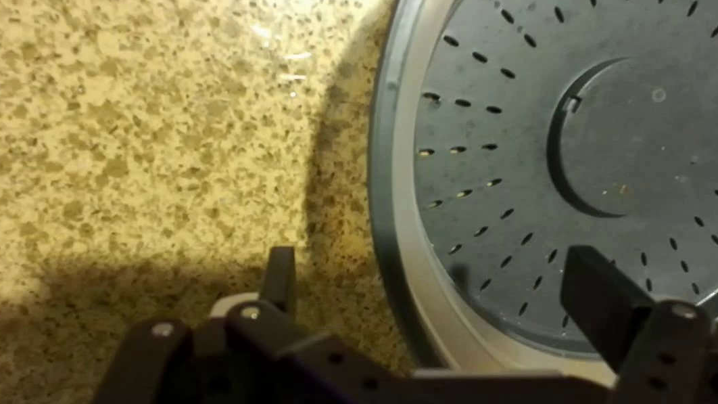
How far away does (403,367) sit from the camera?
0.809ft

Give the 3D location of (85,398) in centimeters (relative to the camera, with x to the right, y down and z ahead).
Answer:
(-12.1, 8.7, 21.3)

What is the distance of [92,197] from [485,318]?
0.597 feet

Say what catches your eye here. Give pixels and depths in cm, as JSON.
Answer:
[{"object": "bowl", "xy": [648, 134], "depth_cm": 22.9}]

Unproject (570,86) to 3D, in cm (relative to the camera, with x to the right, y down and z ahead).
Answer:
(9.3, -5.0, 22.4)

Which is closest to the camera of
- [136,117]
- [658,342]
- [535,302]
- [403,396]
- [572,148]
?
[403,396]

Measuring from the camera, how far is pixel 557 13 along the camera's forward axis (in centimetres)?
21.7

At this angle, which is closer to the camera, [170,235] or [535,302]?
[170,235]

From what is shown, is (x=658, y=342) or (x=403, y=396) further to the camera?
(x=658, y=342)

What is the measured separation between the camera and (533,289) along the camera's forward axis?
0.242m

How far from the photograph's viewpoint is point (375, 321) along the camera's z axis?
23.8 cm

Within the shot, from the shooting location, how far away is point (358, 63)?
213mm

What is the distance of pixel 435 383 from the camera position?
94 millimetres

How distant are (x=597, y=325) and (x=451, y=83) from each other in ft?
0.376

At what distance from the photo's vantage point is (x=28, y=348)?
20.4 centimetres

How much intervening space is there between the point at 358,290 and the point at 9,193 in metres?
0.151

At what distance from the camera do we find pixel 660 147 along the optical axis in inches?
9.14

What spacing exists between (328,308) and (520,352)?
0.094m
